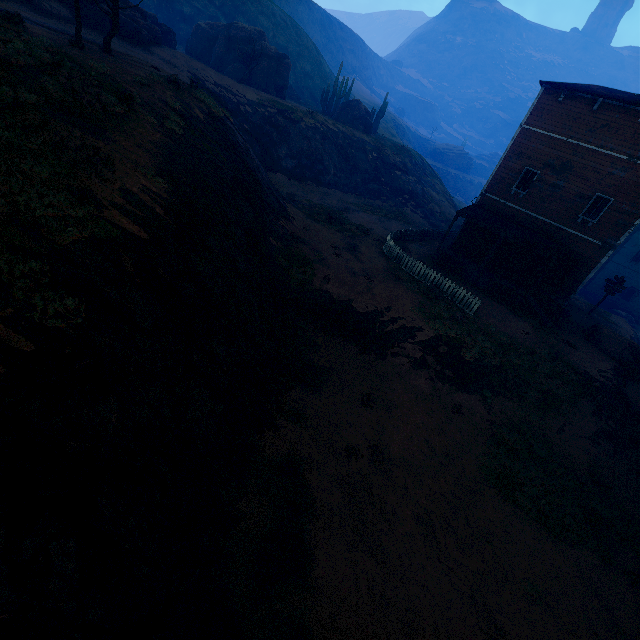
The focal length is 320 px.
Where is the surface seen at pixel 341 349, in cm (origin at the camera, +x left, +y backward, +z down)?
(-98, -1455, 134)

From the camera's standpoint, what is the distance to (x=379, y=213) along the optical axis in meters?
31.1

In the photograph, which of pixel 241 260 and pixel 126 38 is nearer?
pixel 241 260

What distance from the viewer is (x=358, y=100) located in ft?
133

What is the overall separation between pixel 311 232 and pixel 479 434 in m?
14.0

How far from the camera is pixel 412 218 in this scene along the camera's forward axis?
34031mm

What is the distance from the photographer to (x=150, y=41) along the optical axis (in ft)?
81.5

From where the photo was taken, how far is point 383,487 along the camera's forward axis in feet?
31.6

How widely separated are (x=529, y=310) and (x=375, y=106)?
69243 millimetres

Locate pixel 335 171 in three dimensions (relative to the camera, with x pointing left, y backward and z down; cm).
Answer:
(-160, -3297, -1530)

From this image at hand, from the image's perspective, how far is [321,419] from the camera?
11.0 m

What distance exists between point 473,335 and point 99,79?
60.5ft

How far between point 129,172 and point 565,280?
22.6 metres

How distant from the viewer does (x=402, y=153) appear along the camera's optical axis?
40.3 m

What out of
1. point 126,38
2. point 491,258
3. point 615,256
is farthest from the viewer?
point 615,256

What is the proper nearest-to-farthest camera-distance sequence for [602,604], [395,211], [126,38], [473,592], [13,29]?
1. [473,592]
2. [602,604]
3. [13,29]
4. [126,38]
5. [395,211]

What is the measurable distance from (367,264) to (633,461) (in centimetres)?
1585

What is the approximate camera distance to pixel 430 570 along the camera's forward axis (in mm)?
8164

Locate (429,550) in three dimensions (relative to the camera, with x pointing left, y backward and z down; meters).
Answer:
(-2.93, -8.55, 6.16)

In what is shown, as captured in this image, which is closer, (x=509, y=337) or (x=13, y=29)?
(x=13, y=29)

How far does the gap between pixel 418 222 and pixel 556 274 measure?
16.7 m

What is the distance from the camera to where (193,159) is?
11.8 m

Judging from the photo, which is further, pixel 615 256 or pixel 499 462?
pixel 615 256
